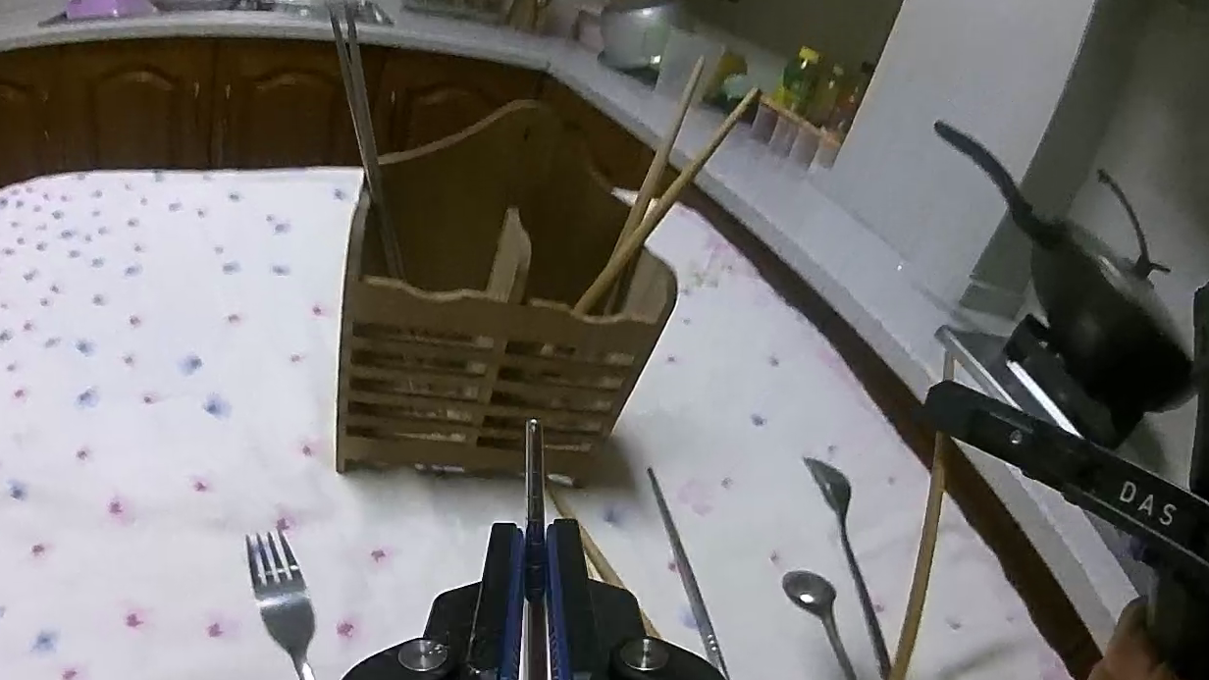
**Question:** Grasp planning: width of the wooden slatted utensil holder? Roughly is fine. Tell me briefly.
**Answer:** Somewhere near 15 cm.

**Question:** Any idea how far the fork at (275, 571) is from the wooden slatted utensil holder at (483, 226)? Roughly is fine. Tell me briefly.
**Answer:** Approximately 19 cm.

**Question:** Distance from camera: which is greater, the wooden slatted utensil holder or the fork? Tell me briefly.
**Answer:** Probably the wooden slatted utensil holder.

